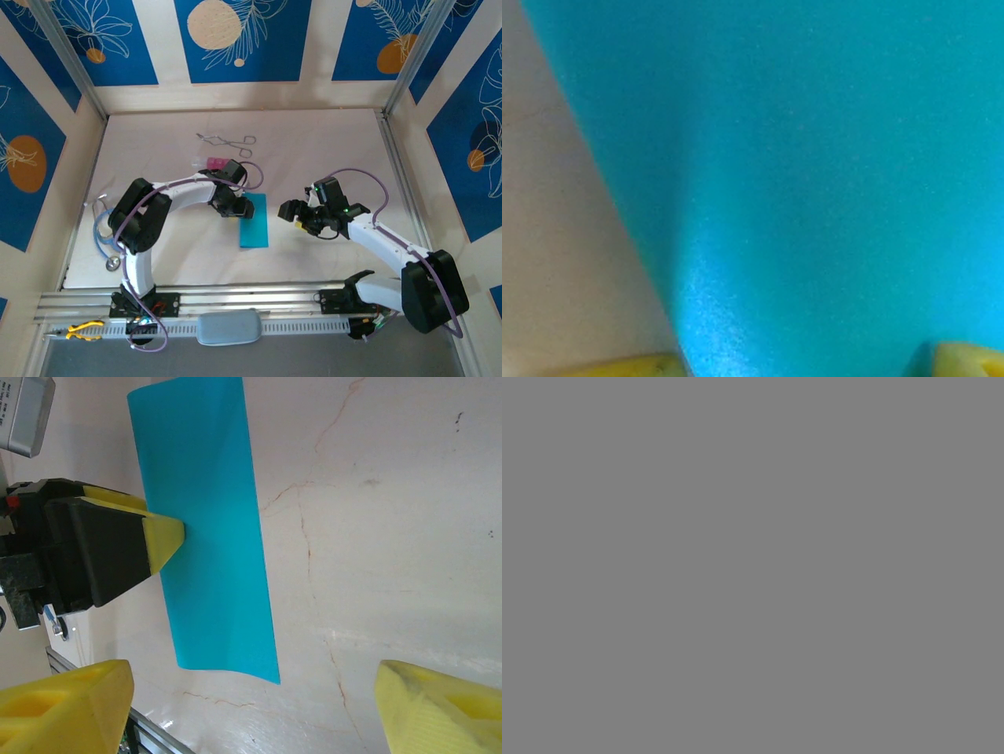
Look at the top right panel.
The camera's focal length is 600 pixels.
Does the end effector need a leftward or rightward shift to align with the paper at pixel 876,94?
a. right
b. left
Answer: a
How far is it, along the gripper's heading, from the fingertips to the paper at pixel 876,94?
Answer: 11 mm
